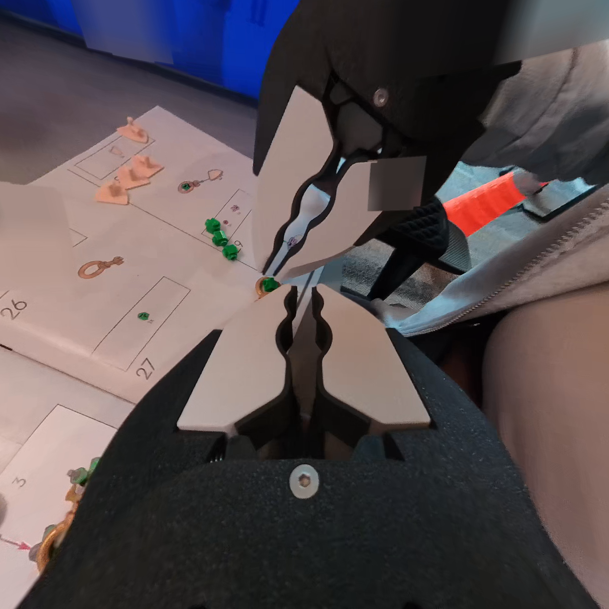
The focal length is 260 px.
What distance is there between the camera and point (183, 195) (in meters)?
0.18

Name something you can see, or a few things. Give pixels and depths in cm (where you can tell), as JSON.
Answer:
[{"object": "open instruction booklet", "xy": [108, 296], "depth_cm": 13.6}, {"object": "ring", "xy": [263, 287]}]

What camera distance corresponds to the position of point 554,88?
0.529 ft

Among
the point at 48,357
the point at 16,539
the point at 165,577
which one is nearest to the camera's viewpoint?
the point at 165,577

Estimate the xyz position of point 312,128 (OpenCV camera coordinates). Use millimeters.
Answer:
(3, -77, 112)

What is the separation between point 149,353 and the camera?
0.431ft

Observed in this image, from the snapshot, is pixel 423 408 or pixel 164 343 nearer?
pixel 423 408

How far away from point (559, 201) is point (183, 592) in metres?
3.03

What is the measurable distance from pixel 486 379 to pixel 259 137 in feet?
0.69

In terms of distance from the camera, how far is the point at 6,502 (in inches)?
3.76

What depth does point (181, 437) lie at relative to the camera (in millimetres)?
62

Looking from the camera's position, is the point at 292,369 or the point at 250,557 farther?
the point at 292,369

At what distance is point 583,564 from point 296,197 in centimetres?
20.2

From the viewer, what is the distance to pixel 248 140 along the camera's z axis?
0.736ft

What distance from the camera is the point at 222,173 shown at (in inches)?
7.83

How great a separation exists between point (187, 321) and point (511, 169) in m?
2.71

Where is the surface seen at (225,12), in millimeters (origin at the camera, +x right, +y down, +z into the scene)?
(-56, -208, 182)

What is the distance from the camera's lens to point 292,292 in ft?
0.39
